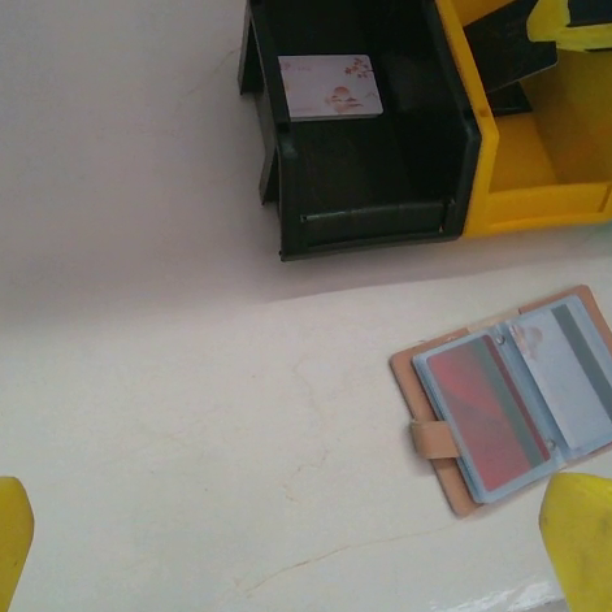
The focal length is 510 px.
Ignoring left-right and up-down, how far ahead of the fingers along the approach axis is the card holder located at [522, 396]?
roughly 0.199 m
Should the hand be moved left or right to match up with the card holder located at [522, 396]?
right
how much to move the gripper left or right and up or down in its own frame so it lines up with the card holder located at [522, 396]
0.153 m right / 0.117 m down
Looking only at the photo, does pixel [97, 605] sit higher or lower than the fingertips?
lower
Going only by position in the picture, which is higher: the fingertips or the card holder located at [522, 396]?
the card holder located at [522, 396]
